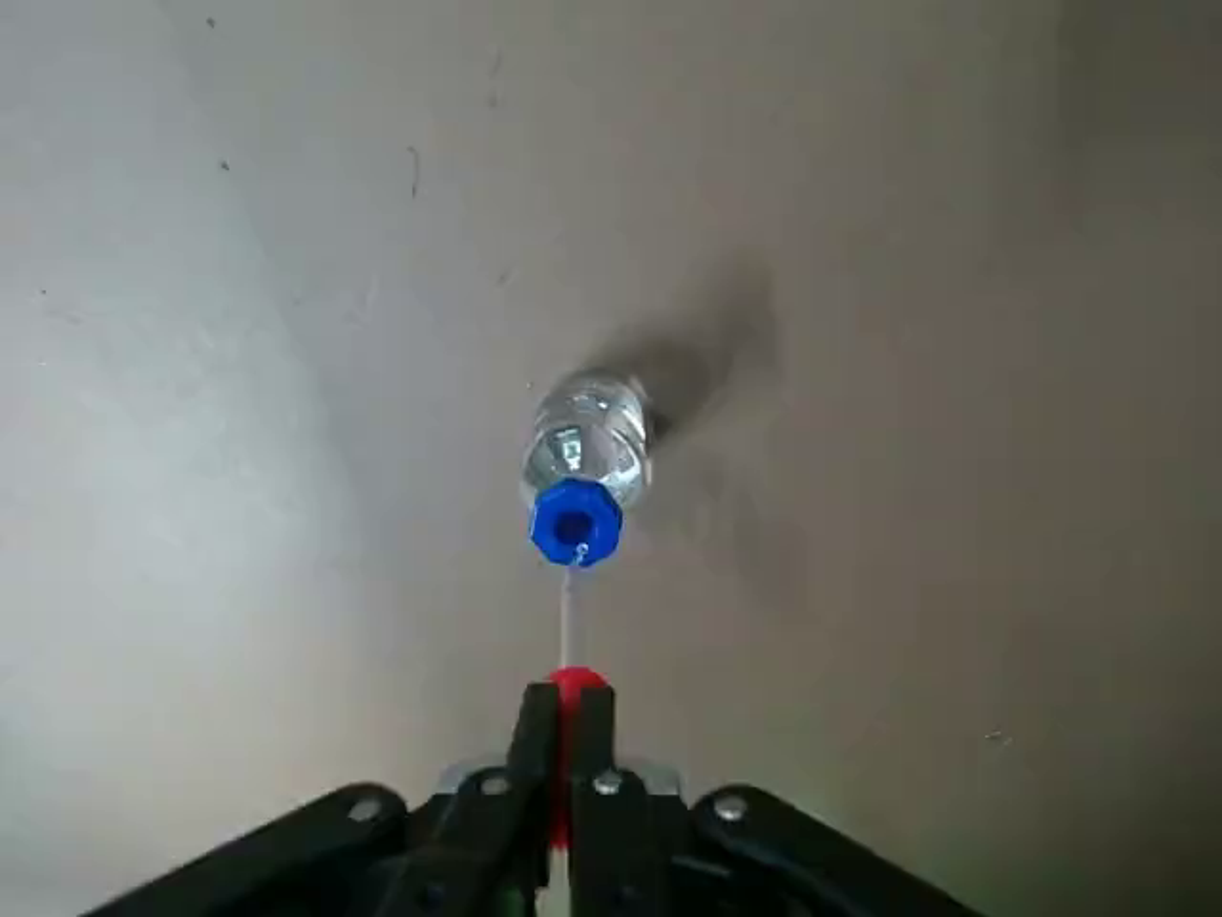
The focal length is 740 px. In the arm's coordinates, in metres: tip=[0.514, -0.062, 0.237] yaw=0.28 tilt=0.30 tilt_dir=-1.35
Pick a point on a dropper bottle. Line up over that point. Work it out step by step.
Dropper bottle: pixel (587, 447)
Spot straight below the gripper: (604, 405)
Gap right in the image ≈ -0.006 m
Gap up in the image ≈ -0.008 m
Image right, in the arm's axes = (cos(yaw), sin(yaw)) = (cos(0.28), sin(0.28)) = (0.961, 0.276)
Image up, in the arm's axes = (-sin(yaw), cos(yaw)) = (-0.276, 0.961)
Move = gap right × image right + gap up × image up = -0.006 × (0.961, 0.276) + (-0.008) × (-0.276, 0.961) = (-0.004, -0.009) m
Target = tip + move = (0.514, -0.062) + (-0.004, -0.009) = (0.510, -0.071) m
Length of the move = √((-0.004)² + (-0.009)²) = 0.010 m
Already lined up (within 0.02 m)? 0.010 < 0.02, so yes
